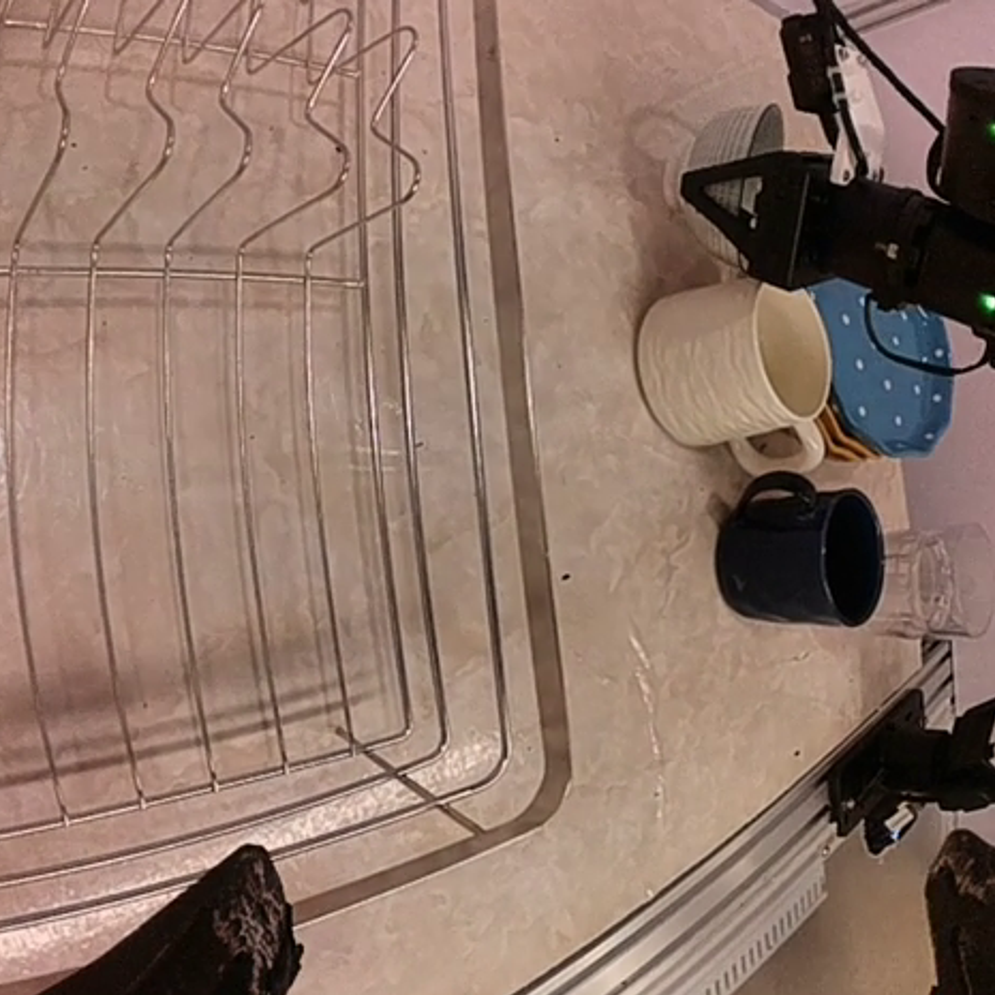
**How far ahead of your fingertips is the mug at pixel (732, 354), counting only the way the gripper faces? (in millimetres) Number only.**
344

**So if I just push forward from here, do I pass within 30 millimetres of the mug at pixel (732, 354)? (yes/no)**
No.

